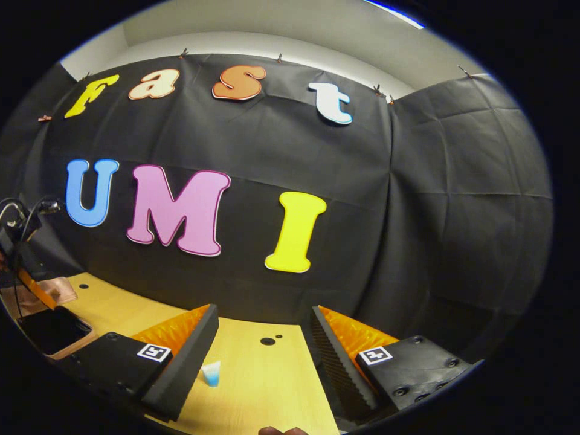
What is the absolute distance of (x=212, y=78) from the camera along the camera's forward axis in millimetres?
544

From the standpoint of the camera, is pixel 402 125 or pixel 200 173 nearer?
pixel 200 173

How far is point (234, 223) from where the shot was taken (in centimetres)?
59.7

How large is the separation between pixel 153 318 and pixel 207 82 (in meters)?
1.063

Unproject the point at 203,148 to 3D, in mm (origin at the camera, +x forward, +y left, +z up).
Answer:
(563, 279, 264)

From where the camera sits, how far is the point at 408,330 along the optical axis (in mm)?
497

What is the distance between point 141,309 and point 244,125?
88.5 centimetres

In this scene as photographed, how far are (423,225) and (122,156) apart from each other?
45.06 inches

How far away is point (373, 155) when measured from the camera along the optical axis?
0.716 metres

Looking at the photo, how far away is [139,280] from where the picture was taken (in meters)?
0.548

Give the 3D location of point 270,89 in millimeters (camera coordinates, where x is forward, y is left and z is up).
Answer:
(592, 52, 558)

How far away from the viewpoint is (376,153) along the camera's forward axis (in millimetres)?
720

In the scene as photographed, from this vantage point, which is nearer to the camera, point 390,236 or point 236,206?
point 236,206

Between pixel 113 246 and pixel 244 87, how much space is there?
86.9 cm

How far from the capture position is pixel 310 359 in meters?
0.471

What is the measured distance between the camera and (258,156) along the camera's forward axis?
1.985 feet

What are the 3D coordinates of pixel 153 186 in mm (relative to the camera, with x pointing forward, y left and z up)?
(528, 456, 122)

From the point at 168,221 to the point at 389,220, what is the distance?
32.32 inches

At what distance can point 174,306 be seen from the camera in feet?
1.942

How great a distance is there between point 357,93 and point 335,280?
3.145 ft
